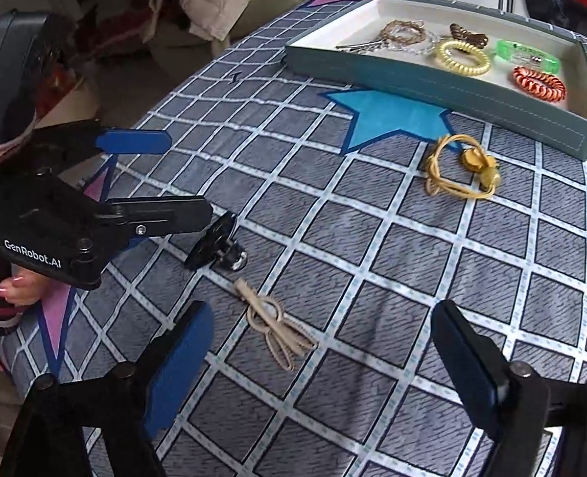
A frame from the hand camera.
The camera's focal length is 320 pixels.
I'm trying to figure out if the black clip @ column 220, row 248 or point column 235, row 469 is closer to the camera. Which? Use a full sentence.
In the depth comparison of the black clip @ column 220, row 248 and point column 235, row 469, the closer one is point column 235, row 469.
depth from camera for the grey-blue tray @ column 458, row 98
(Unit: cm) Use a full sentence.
The grey-blue tray @ column 458, row 98 lies at roughly 20.1 centimeters from the camera.
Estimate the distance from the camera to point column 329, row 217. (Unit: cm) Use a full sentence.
The camera sees point column 329, row 217 at a depth of 18.4 centimeters.
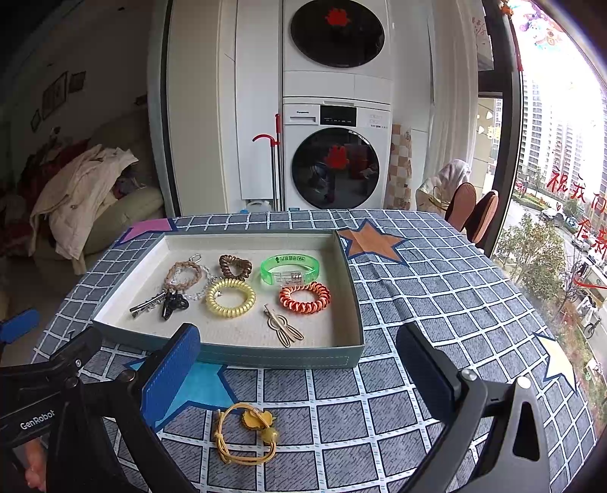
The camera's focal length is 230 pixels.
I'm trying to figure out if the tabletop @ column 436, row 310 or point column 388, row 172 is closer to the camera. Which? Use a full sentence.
In the depth comparison of the tabletop @ column 436, row 310 and point column 388, row 172, the closer one is the tabletop @ column 436, row 310.
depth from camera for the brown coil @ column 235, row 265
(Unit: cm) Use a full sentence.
The brown coil @ column 235, row 265 lies at roughly 32.1 centimeters from the camera.
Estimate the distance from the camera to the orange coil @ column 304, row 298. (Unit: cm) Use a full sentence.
The camera sees the orange coil @ column 304, row 298 at a depth of 27.2 centimeters.
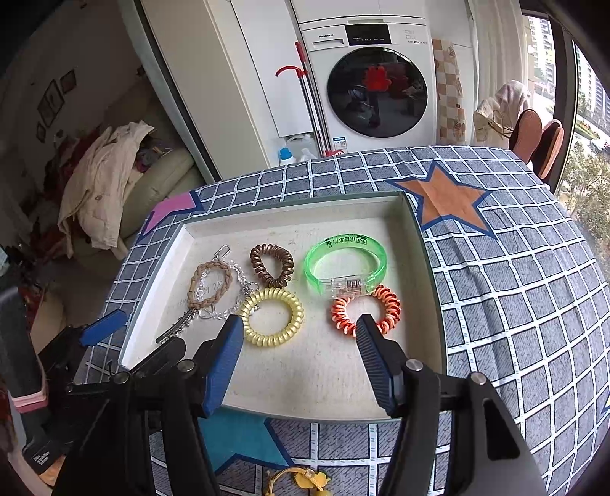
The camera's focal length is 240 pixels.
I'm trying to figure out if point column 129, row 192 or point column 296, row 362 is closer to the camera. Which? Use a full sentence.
In the depth comparison of point column 129, row 192 and point column 296, row 362, the closer one is point column 296, row 362.
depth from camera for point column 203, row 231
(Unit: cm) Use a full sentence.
Point column 203, row 231 lies at roughly 30.5 centimeters from the camera.
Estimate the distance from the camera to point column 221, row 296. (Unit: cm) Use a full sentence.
The camera sees point column 221, row 296 at a depth of 23.7 centimeters.
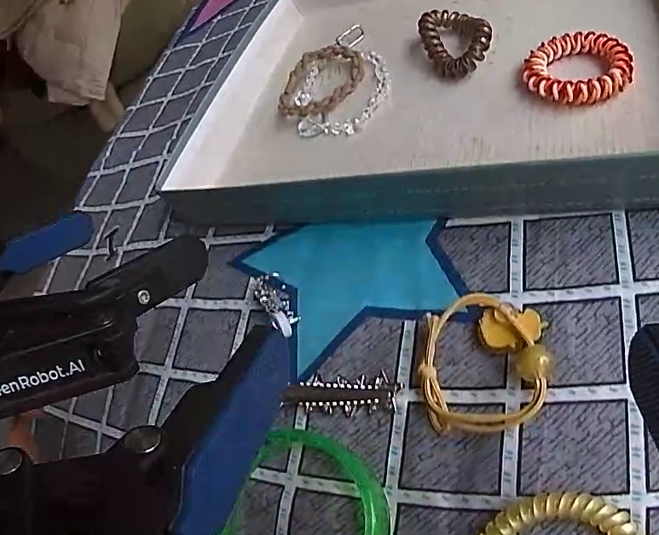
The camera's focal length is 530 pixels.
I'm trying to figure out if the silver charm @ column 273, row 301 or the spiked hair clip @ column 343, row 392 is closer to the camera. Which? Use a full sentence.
In the depth comparison of the silver charm @ column 273, row 301 and the spiked hair clip @ column 343, row 392, the closer one is the spiked hair clip.
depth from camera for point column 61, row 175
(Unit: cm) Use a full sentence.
Point column 61, row 175 lies at roughly 140.7 centimeters from the camera.
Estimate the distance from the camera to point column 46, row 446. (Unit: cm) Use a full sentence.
The camera sees point column 46, row 446 at a depth of 28.4 centimeters.
